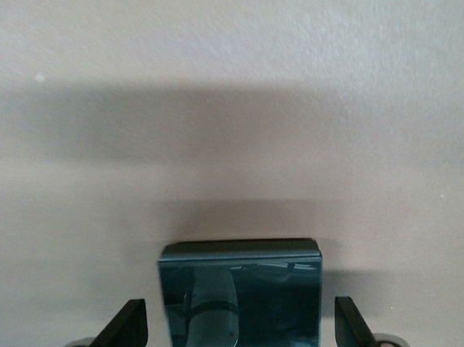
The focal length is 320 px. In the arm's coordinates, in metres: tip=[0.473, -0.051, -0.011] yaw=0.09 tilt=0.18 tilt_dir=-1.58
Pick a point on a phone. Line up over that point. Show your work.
Phone: at (240, 310)
Where the gripper would land: (241, 303)
Offset right in the picture ~ 0.001 m
Offset up in the picture ~ 0.013 m, ignoring height (the point only appears below the landing spot because of the viewpoint)
Picture right, in the arm's axes = (cos(yaw), sin(yaw)) = (cos(0.09), sin(0.09)) = (0.996, 0.090)
Picture up, in the arm's axes = (-sin(yaw), cos(yaw)) = (-0.090, 0.996)
Move = offset right * picture right + offset up * picture up = 0.001 * (0.996, 0.090) + 0.013 * (-0.090, 0.996) = (0.000, 0.013) m
Target = tip + move = (0.473, -0.051) + (0.000, 0.013) = (0.473, -0.038) m
Length of the move = sqrt(0.000**2 + 0.013**2) = 0.013 m
Lined up to begin with (within 0.02 m)? 0.013 < 0.02, so yes
